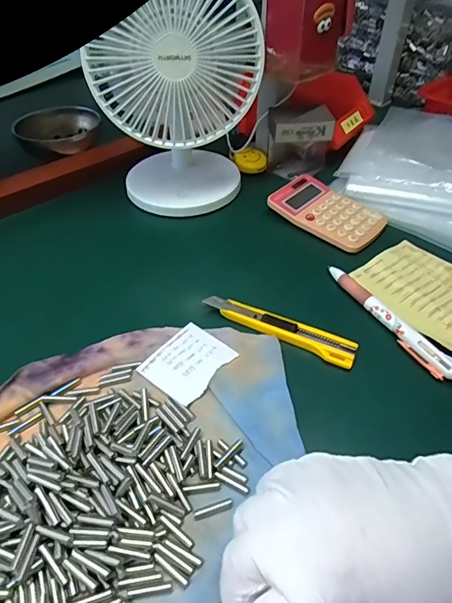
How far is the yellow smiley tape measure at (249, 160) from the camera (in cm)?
55.9
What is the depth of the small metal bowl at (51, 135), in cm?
57.5
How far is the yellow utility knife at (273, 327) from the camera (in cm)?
35.2
